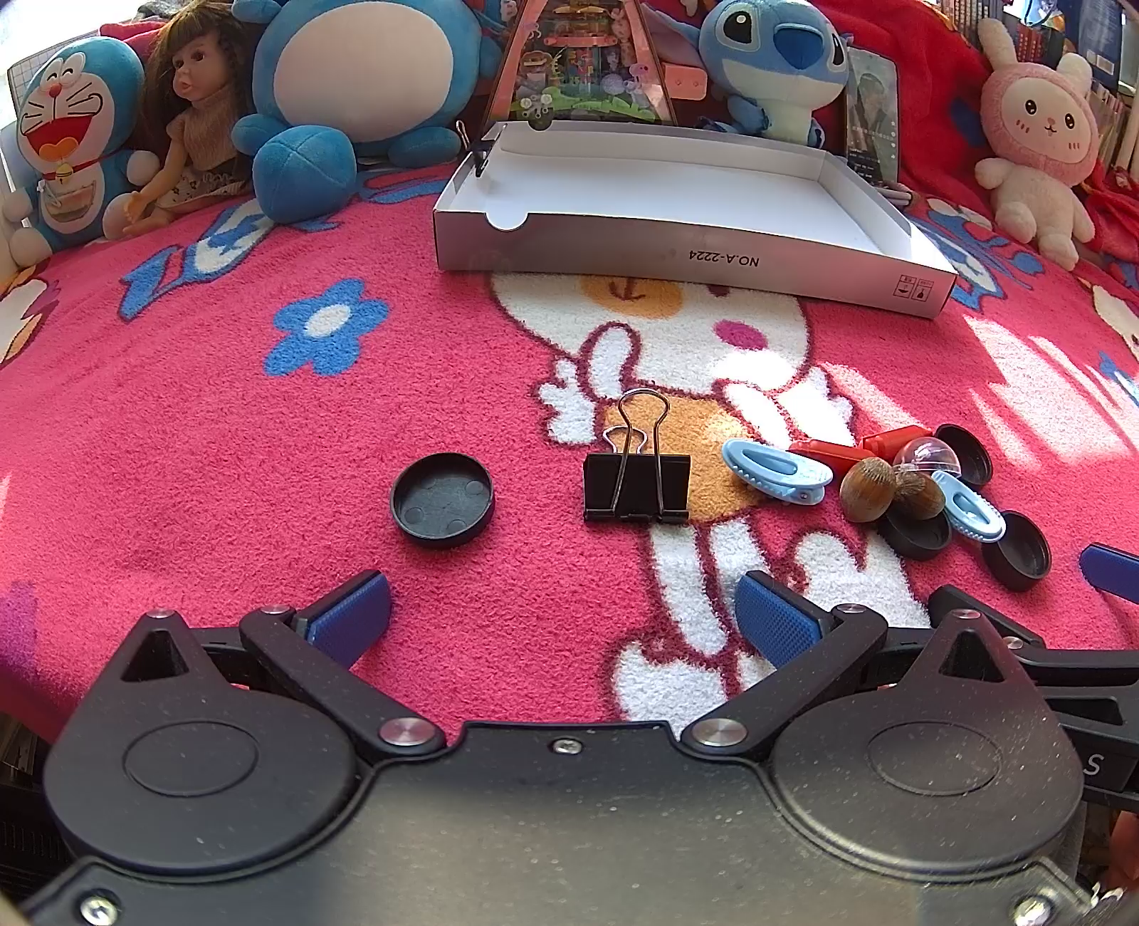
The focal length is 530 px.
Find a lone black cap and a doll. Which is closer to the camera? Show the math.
Lone black cap: at (442, 499), depth ~ 16.7 cm
Doll: at (196, 107), depth ~ 33.2 cm
Comparison: 16.7 < 33.2
Closer to the camera: lone black cap
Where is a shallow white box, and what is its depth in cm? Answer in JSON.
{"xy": [712, 246], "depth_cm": 24.8}
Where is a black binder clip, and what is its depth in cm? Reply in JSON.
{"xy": [636, 488], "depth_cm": 16.6}
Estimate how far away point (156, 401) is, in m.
0.200
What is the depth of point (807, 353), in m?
0.233
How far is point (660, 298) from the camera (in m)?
0.257
